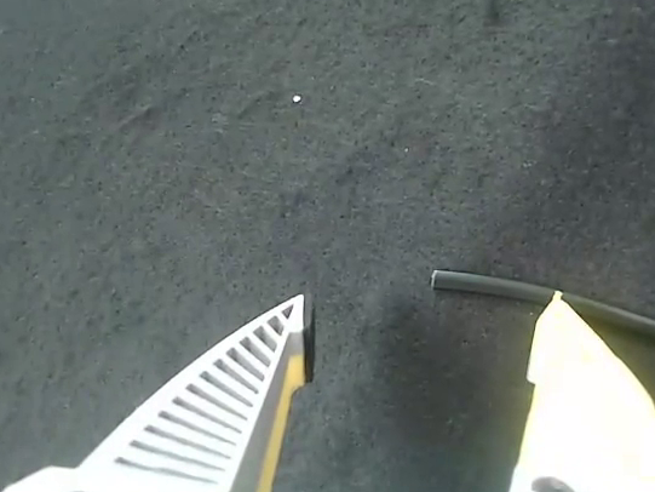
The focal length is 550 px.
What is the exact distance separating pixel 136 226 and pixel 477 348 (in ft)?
0.46

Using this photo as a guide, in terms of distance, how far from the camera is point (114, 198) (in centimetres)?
22.9

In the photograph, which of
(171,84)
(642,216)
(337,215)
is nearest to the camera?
(642,216)

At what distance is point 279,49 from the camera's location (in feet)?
0.72

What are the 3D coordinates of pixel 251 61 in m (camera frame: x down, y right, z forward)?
(-0.075, -0.031, 0.222)

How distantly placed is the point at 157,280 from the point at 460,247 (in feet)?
0.38

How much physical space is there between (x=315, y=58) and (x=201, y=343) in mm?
116

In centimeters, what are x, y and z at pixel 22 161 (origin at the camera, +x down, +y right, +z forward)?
(-3.8, -13.7, 25.2)

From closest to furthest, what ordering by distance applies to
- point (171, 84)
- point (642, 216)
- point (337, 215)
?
point (642, 216)
point (337, 215)
point (171, 84)

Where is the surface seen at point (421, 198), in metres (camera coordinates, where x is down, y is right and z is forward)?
(-0.016, 0.032, 0.185)

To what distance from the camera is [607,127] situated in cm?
17.0

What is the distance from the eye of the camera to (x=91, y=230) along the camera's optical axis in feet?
0.75

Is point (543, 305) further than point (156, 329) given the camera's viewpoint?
No

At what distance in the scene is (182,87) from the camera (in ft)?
0.76

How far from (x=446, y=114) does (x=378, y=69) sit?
3.3 centimetres

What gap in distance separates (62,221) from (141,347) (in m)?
0.07

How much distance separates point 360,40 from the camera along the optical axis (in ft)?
0.68

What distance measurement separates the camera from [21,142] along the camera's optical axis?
10.04 inches

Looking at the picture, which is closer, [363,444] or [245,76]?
[363,444]

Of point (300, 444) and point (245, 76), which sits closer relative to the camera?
point (300, 444)

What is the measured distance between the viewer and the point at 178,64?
23.4 cm

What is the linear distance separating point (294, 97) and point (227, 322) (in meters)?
0.09

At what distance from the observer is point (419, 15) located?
201 millimetres
